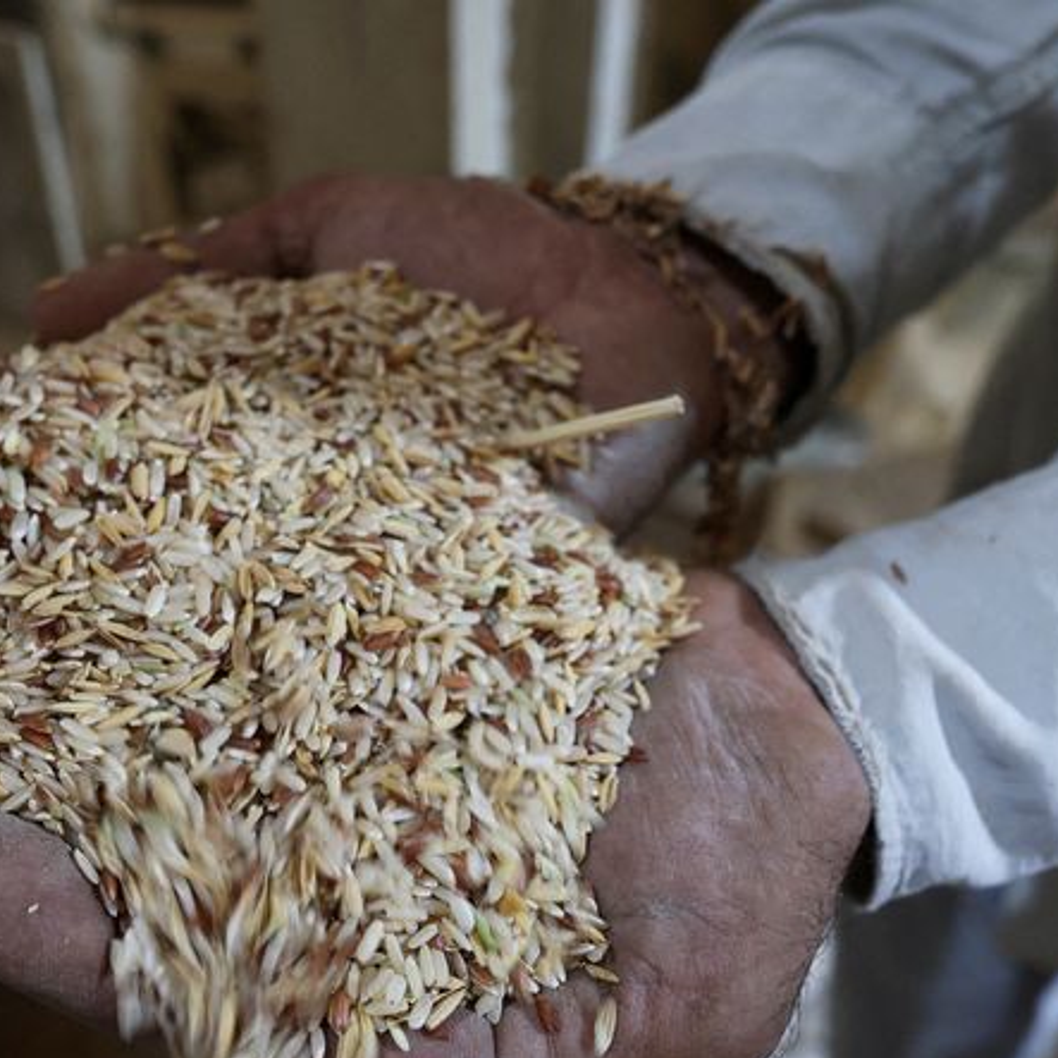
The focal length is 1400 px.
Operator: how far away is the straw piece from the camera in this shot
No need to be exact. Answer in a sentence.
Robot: The camera sees the straw piece at a depth of 266 mm.
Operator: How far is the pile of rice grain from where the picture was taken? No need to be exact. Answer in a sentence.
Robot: The pile of rice grain appears at a camera distance of 231 mm.
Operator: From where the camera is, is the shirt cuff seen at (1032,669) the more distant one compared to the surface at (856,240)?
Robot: nope
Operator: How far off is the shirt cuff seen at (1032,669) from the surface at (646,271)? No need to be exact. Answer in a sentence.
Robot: The distance from the surface at (646,271) to the shirt cuff seen at (1032,669) is 124 mm.
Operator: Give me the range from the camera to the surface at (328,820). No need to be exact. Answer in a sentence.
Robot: From the viewpoint of this photo, the surface at (328,820) is 222 mm away.
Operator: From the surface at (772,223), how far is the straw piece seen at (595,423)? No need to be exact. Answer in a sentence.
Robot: The distance separating the surface at (772,223) and the straw piece seen at (595,423) is roughly 70 mm.
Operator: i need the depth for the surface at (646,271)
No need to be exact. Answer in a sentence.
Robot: Along the camera's viewing axis, the surface at (646,271) is 301 mm out.
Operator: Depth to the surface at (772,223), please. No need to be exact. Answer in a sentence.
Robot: Along the camera's viewing axis, the surface at (772,223) is 298 mm out.
